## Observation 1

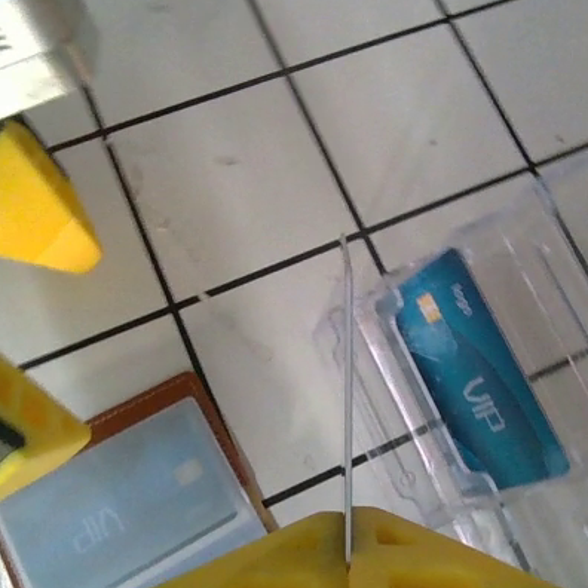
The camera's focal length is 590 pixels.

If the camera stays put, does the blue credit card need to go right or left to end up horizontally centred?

Left.

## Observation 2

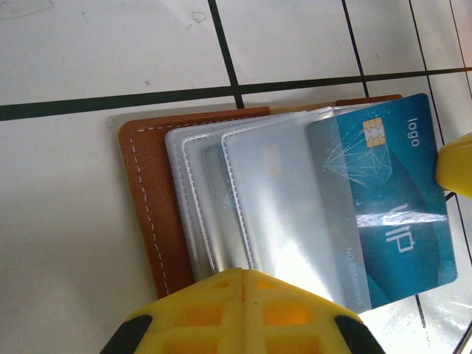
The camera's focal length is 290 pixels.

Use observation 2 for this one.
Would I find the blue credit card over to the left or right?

Right.

